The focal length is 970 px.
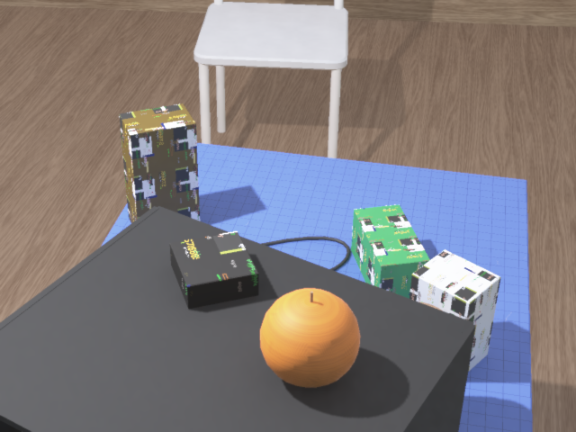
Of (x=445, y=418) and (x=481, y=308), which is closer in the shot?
(x=445, y=418)

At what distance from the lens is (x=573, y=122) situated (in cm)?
341.3

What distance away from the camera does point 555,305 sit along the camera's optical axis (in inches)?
101.01

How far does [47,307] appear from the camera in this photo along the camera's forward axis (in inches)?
35.54

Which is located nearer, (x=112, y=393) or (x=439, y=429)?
(x=112, y=393)

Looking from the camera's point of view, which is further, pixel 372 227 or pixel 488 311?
pixel 372 227

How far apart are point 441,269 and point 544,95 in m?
2.621

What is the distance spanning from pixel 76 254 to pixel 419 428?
2022 millimetres

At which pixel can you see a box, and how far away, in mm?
(386,247), 1251 mm

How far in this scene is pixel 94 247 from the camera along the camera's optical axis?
9.015 feet

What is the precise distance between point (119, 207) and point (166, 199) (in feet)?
5.243

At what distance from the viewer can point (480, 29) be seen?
4090 mm

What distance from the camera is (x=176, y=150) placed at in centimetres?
132.0

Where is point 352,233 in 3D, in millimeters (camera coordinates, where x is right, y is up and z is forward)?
(89, -24, 1347)

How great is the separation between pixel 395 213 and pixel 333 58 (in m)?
1.483

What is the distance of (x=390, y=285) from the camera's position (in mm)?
1240

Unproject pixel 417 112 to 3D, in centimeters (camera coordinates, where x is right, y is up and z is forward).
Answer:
(46.1, 36.8, 345.5)

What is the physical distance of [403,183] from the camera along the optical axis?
4.974ft
